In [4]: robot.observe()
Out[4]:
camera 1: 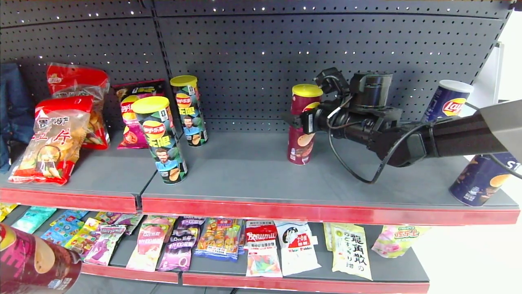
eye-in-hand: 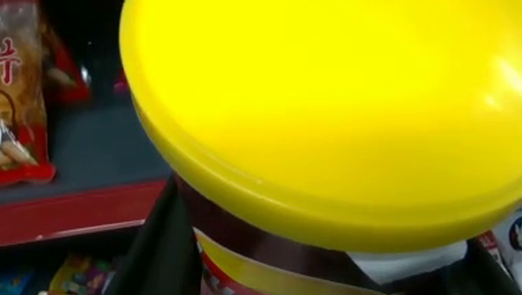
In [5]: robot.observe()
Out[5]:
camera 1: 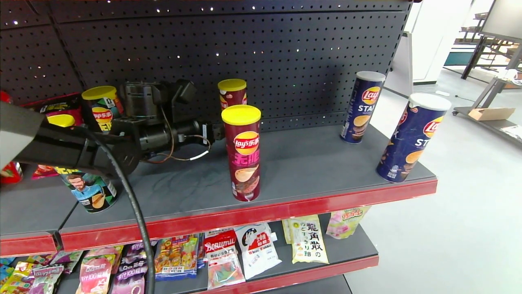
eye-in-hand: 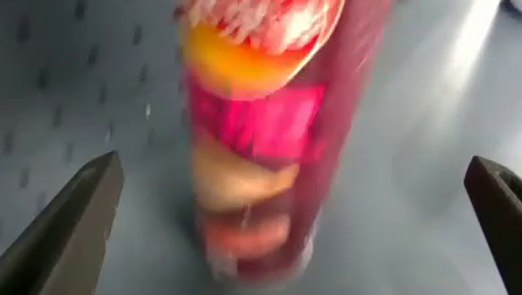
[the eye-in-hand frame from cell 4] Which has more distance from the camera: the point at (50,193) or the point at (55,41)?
The point at (55,41), it's more distant.
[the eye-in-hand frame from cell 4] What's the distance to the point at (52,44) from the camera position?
0.558 m or so.
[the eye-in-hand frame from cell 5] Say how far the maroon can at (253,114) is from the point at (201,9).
The distance is about 0.034 m.
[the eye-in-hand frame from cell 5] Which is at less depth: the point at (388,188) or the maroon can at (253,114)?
the maroon can at (253,114)
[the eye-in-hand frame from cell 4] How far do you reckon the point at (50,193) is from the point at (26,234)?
Just about 0.048 m.
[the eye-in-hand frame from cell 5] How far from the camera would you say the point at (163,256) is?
It's about 0.238 m away.
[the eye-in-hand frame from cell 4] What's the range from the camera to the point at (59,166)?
Its depth is about 0.449 m.
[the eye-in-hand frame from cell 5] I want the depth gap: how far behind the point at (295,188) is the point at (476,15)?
Depth difference is 0.261 m.
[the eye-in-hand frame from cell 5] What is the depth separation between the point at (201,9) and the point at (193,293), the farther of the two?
0.100 m, approximately.
